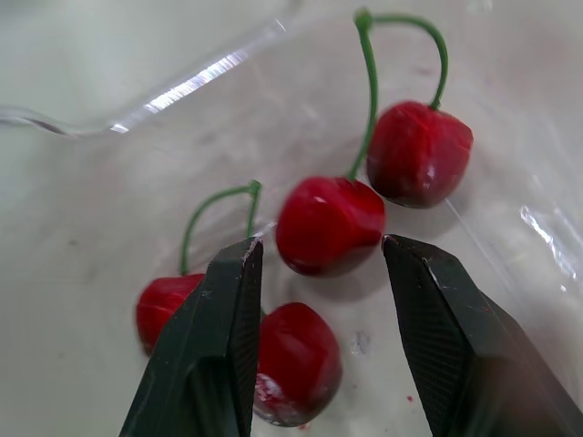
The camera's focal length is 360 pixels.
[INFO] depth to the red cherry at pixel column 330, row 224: 94 mm
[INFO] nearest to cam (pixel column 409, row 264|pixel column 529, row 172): pixel column 409, row 264
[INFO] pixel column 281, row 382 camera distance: 93 mm
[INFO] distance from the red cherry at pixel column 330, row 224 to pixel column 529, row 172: 68 mm
